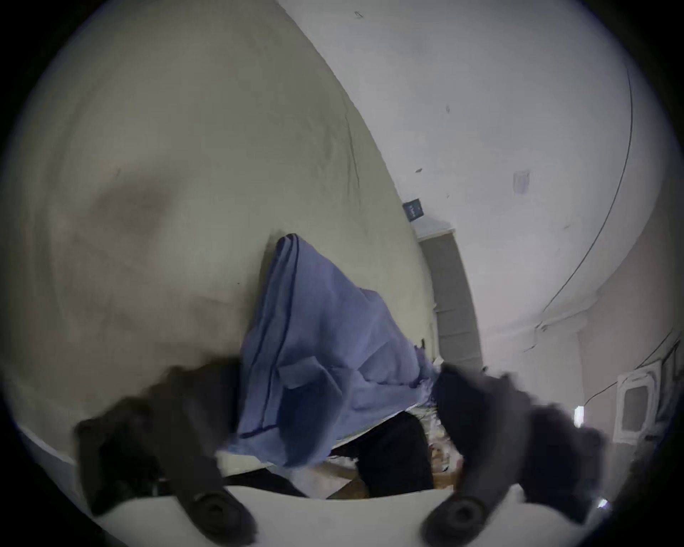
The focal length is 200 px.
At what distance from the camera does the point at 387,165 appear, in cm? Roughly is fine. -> 110 cm
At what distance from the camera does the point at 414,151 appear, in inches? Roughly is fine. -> 39 in
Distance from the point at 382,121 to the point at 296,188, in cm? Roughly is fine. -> 105 cm
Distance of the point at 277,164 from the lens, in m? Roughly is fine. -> 0.15 m
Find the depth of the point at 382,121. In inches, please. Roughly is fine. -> 34 in
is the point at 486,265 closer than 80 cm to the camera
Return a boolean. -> false
